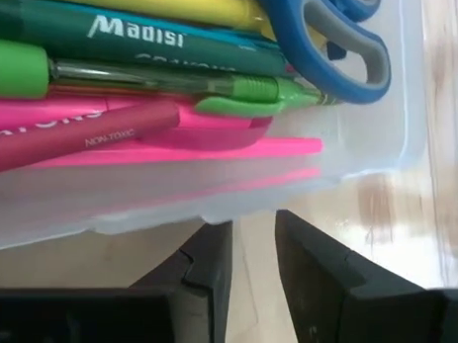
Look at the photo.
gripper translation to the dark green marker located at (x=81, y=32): 4.2 centimeters to the left, 5.9 centimeters up and 2.1 centimeters back
